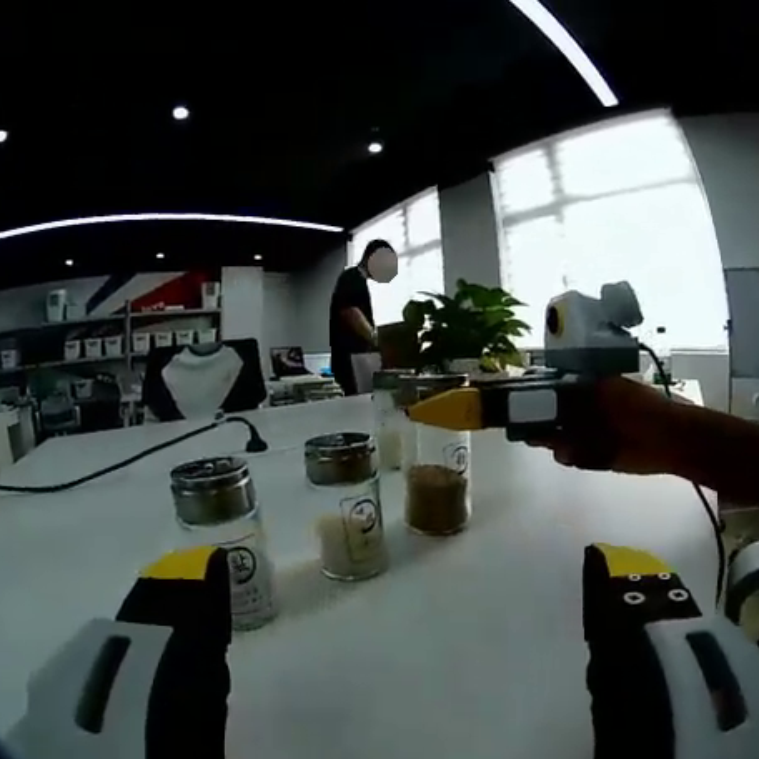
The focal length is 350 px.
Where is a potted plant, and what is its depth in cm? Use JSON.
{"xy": [470, 325], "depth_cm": 94.4}
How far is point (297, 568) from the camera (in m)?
0.209
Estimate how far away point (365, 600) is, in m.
0.178
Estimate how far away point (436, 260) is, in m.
3.193
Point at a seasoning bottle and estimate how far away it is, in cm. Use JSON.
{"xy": [340, 458], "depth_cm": 19.2}
